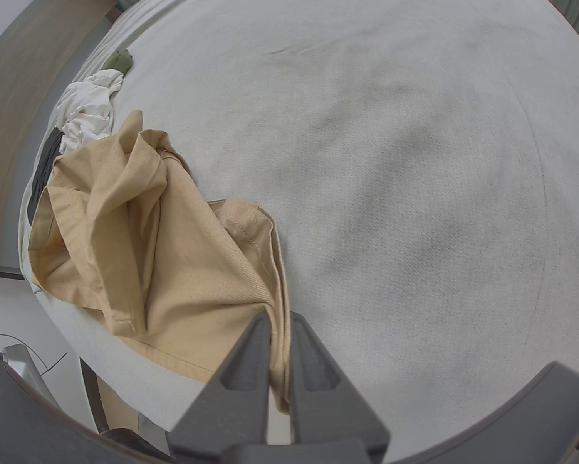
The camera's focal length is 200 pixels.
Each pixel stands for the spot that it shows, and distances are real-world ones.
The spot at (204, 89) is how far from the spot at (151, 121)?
3.6 in
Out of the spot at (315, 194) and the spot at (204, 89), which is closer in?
the spot at (315, 194)
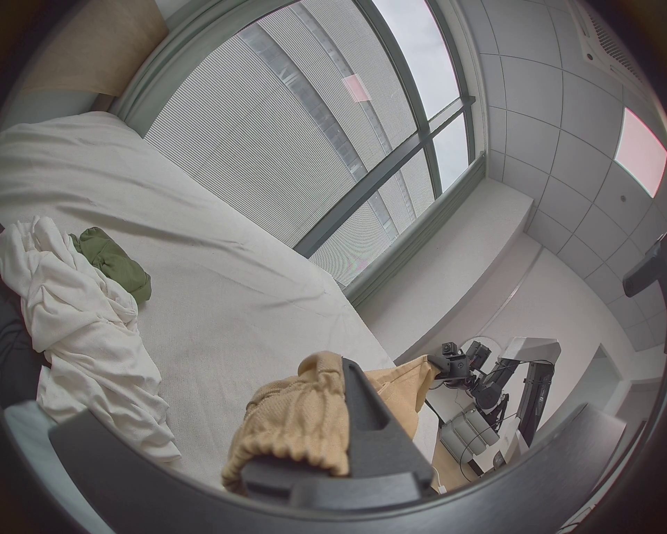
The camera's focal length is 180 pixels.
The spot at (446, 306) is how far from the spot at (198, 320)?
83.8 in
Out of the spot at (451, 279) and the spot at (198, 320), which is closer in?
the spot at (198, 320)
